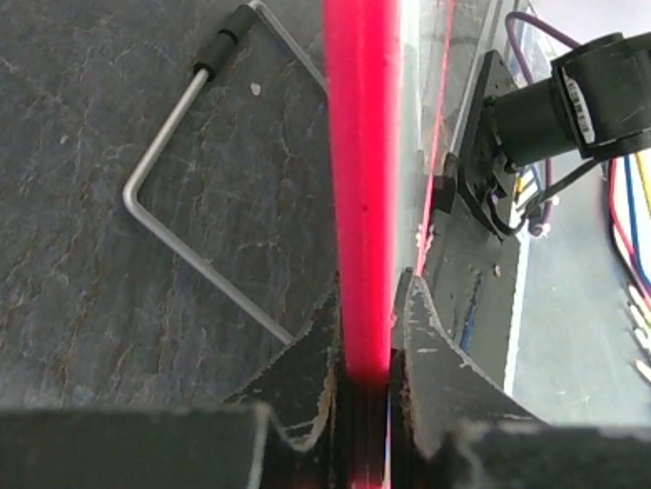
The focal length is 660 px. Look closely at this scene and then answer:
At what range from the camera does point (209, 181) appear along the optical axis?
285 mm

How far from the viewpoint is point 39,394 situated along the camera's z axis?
0.210 m

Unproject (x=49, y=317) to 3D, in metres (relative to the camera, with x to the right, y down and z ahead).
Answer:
(-0.087, 0.023, 0.217)

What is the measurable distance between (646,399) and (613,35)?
466 mm

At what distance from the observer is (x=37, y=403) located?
20.9cm

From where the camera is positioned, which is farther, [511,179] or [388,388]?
[511,179]

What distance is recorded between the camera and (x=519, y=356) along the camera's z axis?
19.27 inches

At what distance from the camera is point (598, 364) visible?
0.631 metres

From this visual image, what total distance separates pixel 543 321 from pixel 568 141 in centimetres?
15.4

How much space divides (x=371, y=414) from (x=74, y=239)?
0.163 m

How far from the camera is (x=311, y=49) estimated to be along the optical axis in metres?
0.371

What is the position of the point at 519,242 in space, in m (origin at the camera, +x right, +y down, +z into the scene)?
(0.161, -0.001, 0.532)

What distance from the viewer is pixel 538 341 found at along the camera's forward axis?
0.527 metres

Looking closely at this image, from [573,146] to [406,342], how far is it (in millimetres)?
447

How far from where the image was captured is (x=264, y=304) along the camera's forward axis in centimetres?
29.4

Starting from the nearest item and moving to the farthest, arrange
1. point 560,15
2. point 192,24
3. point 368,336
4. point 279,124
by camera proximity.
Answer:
point 368,336, point 192,24, point 279,124, point 560,15

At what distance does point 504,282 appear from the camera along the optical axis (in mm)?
493

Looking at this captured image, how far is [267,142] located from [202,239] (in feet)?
0.229

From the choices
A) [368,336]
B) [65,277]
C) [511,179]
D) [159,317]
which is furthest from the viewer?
[511,179]

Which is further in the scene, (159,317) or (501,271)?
(501,271)

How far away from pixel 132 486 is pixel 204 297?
0.236 m

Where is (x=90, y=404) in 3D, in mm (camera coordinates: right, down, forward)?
(-76, 52, 222)

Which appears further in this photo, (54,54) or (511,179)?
(511,179)
